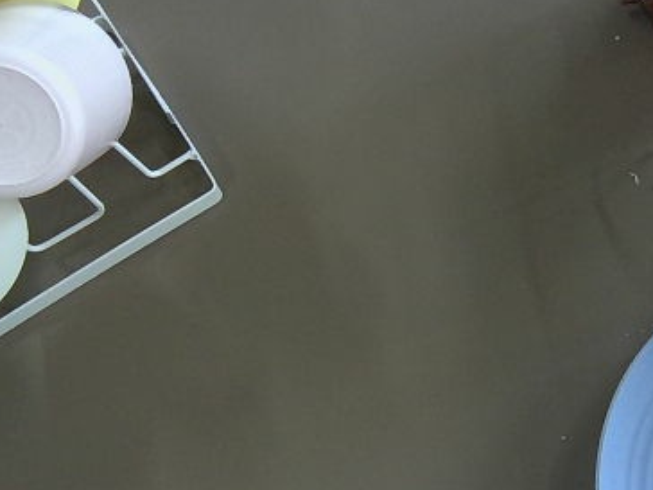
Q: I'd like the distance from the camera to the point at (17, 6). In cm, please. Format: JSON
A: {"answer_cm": 35.8}
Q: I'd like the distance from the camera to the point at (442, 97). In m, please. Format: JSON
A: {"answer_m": 0.471}
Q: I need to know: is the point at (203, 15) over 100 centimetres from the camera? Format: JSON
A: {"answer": false}
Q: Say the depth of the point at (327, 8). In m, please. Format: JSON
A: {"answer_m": 0.496}
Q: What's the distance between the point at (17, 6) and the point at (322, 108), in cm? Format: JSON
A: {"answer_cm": 17.2}
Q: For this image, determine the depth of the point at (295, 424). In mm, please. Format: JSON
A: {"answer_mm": 423}
